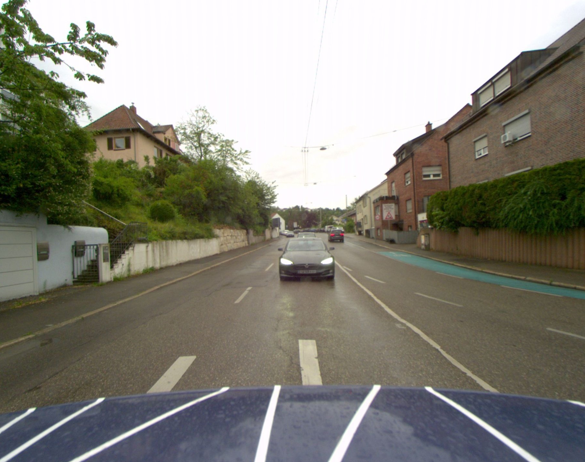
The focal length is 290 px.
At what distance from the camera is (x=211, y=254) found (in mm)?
21907

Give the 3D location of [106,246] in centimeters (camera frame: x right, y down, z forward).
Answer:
(-800, 65, 1221)

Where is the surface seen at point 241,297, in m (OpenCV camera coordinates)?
(-1.45, 1.85, 8.13)

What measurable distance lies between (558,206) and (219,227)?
22.9 meters

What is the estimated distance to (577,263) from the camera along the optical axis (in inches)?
442

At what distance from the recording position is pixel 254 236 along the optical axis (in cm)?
3984

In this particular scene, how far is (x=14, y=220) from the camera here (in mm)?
8142

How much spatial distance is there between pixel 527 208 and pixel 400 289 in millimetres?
7365

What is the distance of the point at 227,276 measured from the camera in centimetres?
1261

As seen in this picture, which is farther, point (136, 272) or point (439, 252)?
point (439, 252)

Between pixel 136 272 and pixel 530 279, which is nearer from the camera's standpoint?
pixel 530 279

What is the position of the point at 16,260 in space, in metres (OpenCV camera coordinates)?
(-8.10, 0.87, 8.18)

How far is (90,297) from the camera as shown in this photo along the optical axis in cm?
875

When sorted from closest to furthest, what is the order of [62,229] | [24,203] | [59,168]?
[59,168]
[24,203]
[62,229]

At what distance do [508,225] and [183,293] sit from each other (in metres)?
13.8

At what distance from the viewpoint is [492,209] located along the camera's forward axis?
13.9 metres

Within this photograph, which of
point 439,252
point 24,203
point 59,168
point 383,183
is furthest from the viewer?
point 383,183

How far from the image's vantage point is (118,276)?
36.7 ft

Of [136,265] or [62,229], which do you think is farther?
[136,265]

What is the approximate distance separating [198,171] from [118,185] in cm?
1282

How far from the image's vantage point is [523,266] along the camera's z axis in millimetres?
13085

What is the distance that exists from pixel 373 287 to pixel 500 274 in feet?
19.2

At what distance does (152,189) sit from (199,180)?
3515mm
